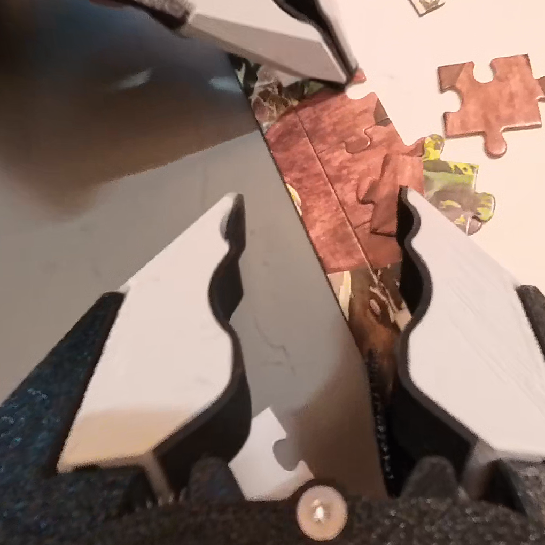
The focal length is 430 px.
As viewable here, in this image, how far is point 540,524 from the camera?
2.07 inches

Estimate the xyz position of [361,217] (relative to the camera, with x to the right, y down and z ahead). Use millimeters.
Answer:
(34, -21, 156)

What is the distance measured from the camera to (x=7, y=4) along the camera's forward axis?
0.747 ft

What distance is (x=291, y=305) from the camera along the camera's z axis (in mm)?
159

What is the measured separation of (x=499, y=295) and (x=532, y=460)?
3.5cm

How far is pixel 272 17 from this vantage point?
13.2cm

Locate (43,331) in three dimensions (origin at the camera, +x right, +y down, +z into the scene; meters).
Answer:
(-0.089, 0.022, 0.187)

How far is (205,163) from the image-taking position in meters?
0.179

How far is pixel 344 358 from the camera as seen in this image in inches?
5.90

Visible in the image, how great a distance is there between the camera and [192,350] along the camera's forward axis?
0.081 m

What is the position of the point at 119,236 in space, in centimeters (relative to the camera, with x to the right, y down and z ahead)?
(-6.1, -1.6, 18.5)

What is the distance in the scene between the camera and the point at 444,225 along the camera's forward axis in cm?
10.7

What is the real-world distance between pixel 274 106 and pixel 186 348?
125mm

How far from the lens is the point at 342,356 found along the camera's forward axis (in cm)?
15.0
